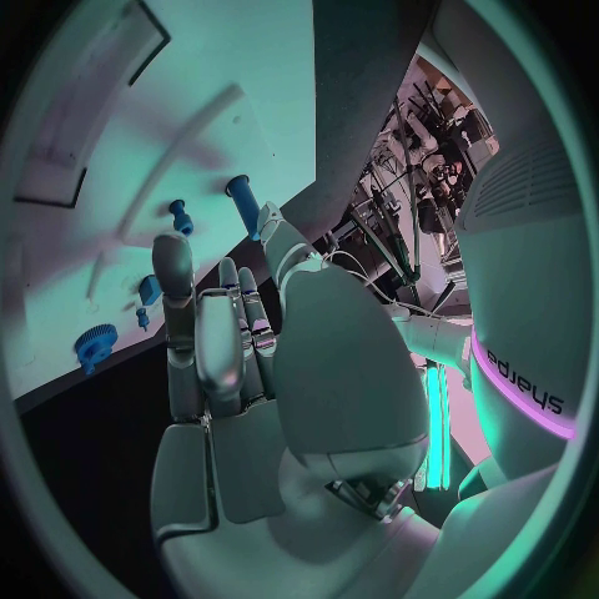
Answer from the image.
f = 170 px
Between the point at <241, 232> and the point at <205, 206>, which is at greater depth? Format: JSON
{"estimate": "point at <241, 232>"}

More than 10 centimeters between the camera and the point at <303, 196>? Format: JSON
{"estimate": true}

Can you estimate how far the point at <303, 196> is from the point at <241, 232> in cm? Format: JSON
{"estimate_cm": 10.9}

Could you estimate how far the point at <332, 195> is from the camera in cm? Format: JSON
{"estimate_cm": 31.7}

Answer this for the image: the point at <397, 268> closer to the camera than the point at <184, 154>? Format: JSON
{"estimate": false}

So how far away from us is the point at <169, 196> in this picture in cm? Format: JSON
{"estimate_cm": 8.5}

